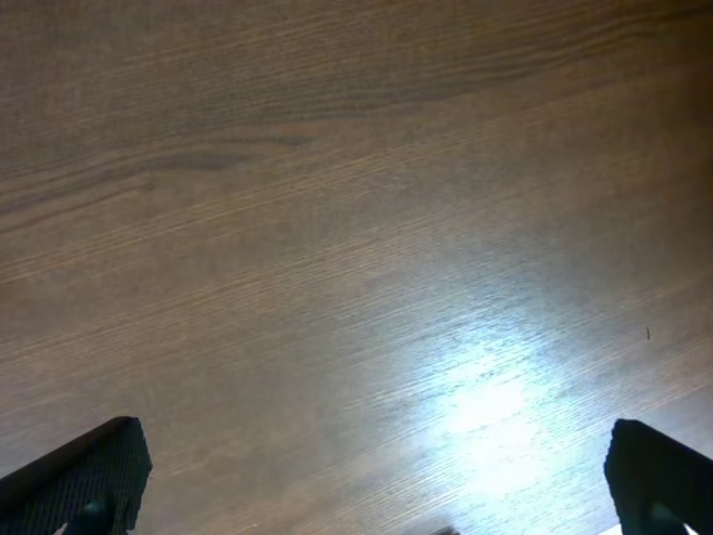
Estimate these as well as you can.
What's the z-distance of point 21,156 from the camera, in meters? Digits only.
0.279

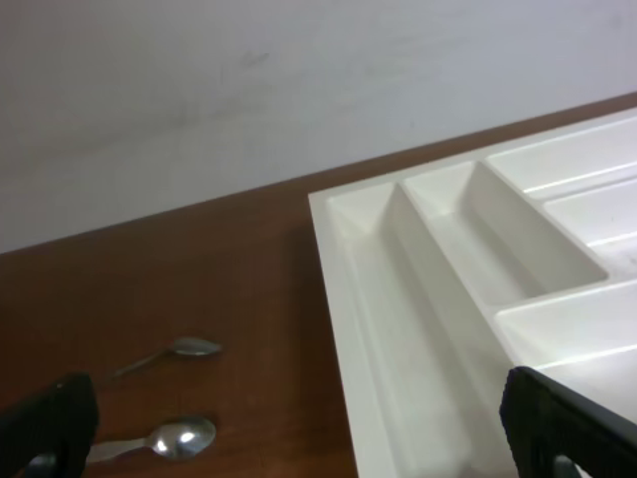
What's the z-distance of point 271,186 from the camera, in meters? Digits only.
0.602

